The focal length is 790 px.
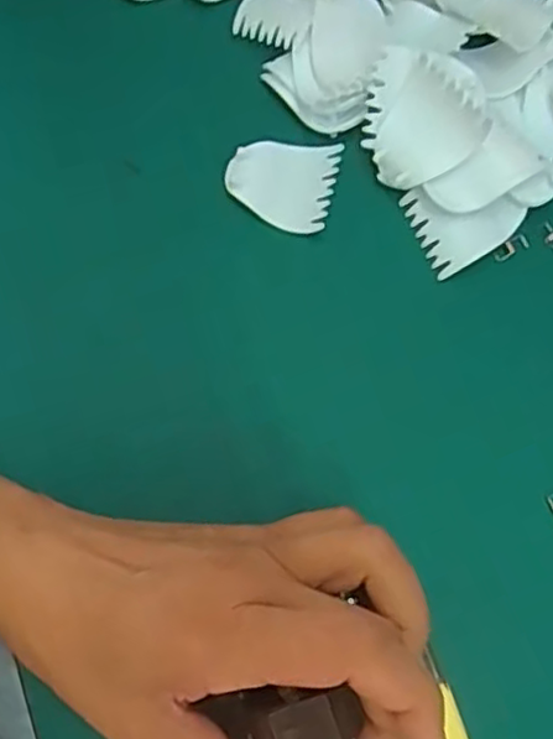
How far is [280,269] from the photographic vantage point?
13.09 inches

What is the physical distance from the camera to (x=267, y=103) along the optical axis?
346mm

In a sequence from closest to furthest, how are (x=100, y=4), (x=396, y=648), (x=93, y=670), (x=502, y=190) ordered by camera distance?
1. (x=396, y=648)
2. (x=93, y=670)
3. (x=502, y=190)
4. (x=100, y=4)

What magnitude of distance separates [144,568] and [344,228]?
163 millimetres

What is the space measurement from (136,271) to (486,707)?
8.82 inches

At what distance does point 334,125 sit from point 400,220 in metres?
0.049

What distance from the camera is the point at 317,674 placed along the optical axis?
218 mm

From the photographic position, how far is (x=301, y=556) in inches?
9.87

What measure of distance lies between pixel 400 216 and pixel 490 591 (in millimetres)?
157

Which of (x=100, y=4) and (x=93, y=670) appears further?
(x=100, y=4)

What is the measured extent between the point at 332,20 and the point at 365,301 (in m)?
0.118

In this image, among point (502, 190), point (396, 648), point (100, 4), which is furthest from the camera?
point (100, 4)

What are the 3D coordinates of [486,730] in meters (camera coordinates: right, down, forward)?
(0.080, 0.138, 0.297)

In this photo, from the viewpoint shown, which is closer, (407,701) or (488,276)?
(407,701)

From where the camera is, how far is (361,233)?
0.331m

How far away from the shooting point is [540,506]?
31.3 cm

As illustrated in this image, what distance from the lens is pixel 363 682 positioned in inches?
8.46

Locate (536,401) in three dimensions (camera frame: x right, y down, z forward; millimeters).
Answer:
(105, 13, 321)

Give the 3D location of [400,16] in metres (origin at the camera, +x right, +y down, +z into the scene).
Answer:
(0.053, -0.150, 0.346)

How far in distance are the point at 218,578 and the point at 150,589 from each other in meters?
0.021

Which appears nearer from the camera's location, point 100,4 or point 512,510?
point 512,510

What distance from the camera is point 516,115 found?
0.334 m

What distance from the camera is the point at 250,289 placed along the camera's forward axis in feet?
1.095
